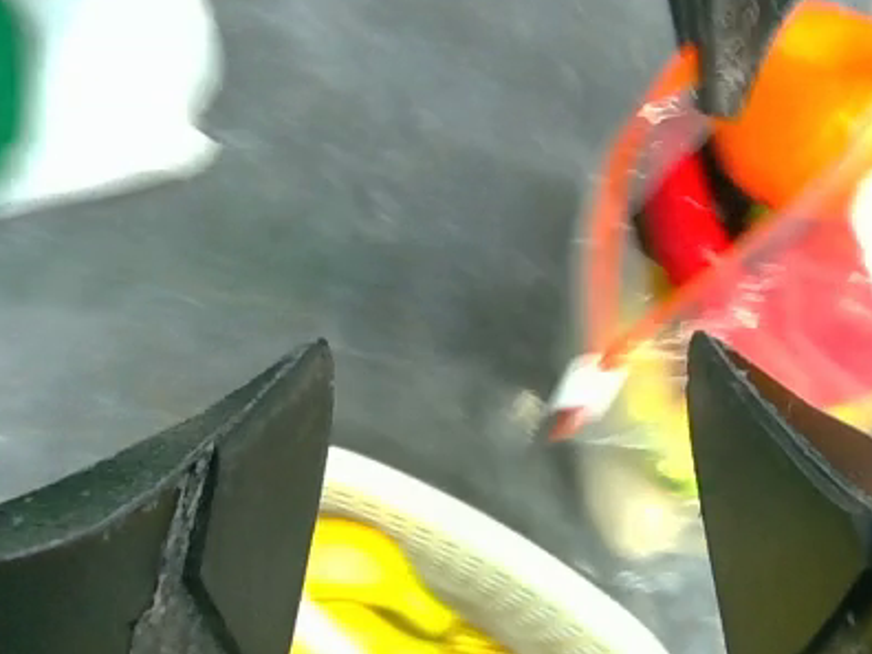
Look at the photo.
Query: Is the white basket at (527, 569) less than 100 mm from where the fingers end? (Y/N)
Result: N
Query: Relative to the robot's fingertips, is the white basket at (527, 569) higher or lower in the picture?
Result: lower
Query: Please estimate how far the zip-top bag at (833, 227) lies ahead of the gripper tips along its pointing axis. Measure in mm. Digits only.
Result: 90
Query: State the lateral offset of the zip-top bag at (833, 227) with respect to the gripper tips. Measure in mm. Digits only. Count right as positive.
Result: +97
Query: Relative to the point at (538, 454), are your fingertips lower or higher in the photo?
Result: higher
